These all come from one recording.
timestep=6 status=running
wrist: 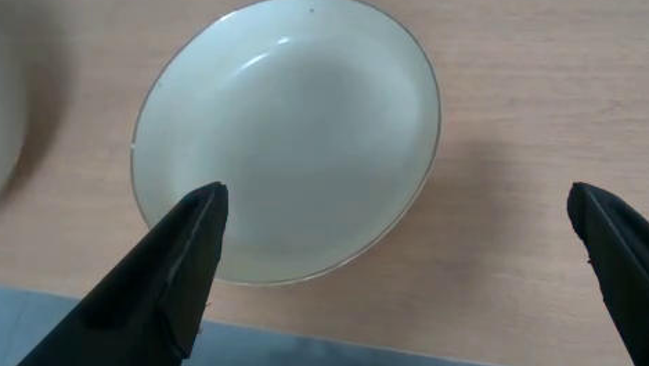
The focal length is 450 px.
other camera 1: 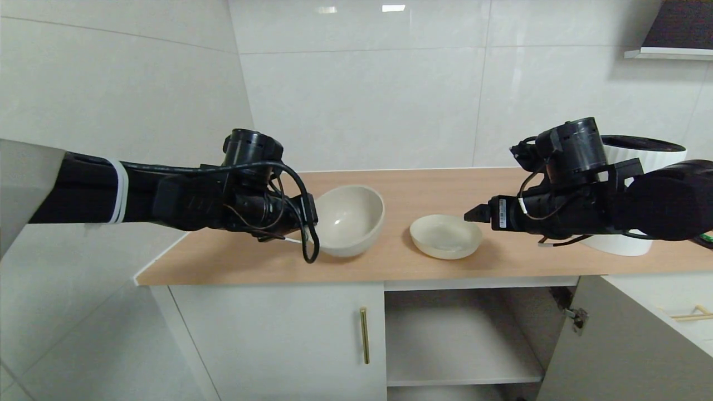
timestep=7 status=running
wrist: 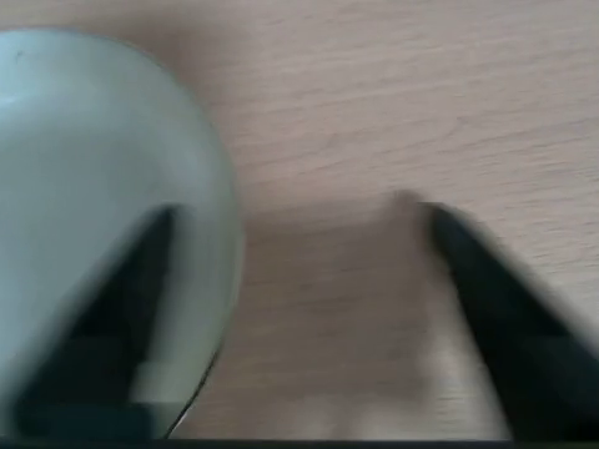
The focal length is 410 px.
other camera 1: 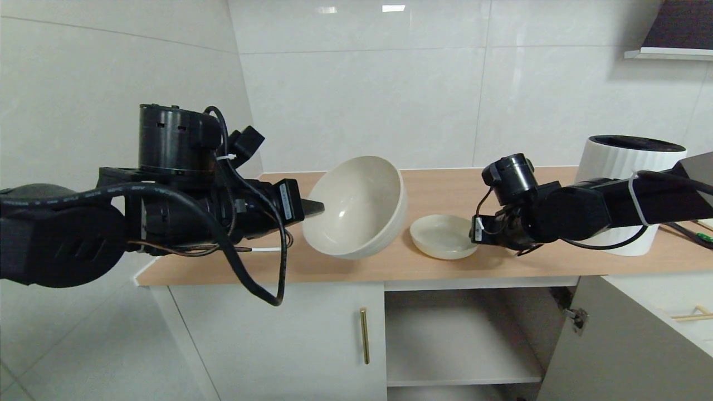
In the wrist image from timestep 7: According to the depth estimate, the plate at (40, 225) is 15.0 cm from the camera.
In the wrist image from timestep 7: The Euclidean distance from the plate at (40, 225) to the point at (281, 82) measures 10.8 cm.
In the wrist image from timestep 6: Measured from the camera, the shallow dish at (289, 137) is 24.3 cm away.
